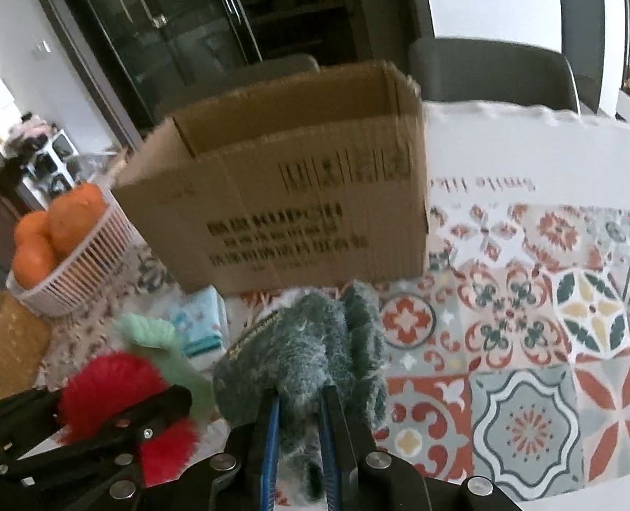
Looking at the shaggy dark green plush pouch seen at 309,366 and the surface at 546,184, the one further back is the surface at 546,184.
Of the surface at 208,69 and the surface at 559,237, the one nearer the lens is the surface at 559,237.
The estimated depth of the surface at 170,346 from the camera is 15 cm.
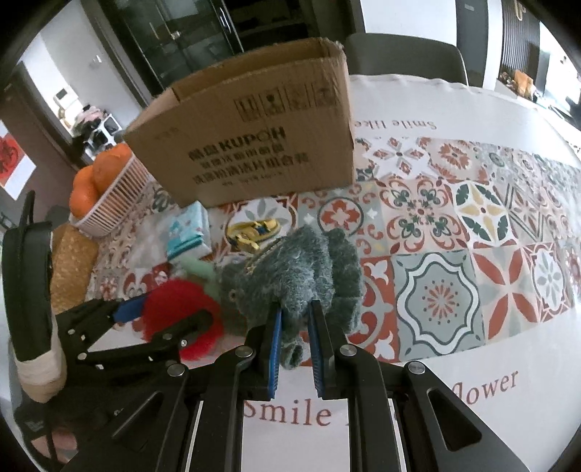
Looking at the dark green plush toy seen at 291,275 and the surface at 261,232, the one further back is the surface at 261,232.
Of the patterned tablecloth seen at 454,225 and the surface at 285,66, the one nearer the lens is the surface at 285,66.
The estimated depth of the surface at 106,288 from the camera is 28 cm.
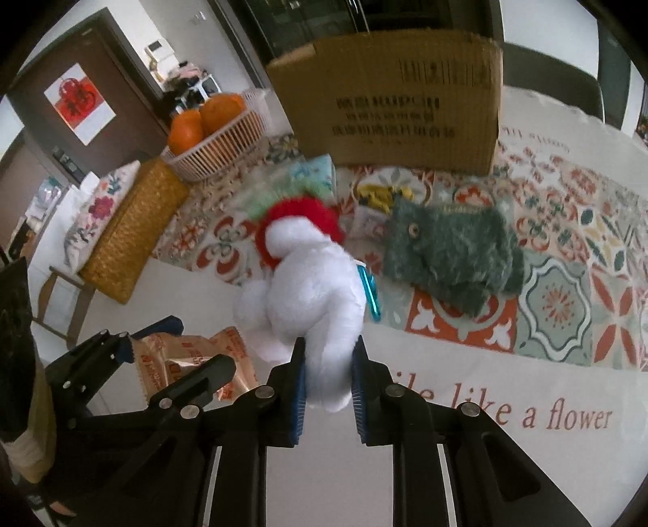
Looking at the surface at 440,430 and the cardboard box seen at 405,101, the one further back is the cardboard box seen at 405,101.
Of the green furry plush seen at 450,260 and the surface at 363,237, the one nearer the lens is the green furry plush seen at 450,260.
The estimated depth of the surface at 232,142 from the camera is 36 cm.
